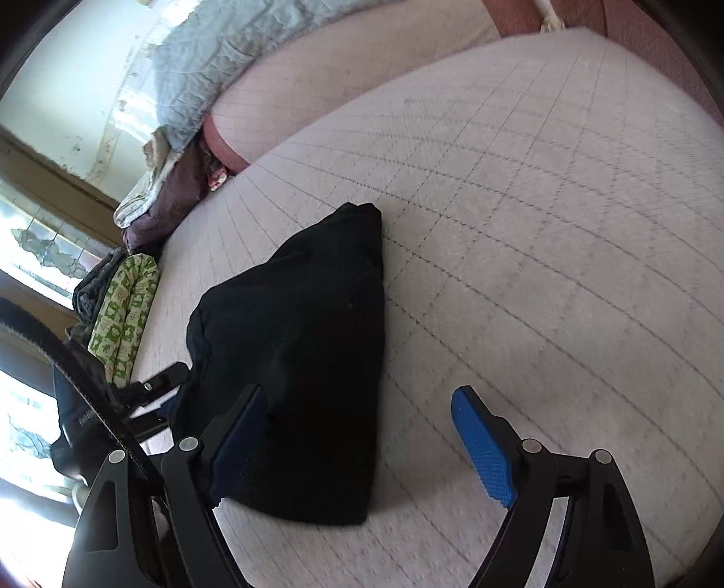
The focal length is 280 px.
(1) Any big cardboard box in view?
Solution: No.
(2) I'd like the distance from the camera to the green patterned roll. (in millimeters)
Solution: 560
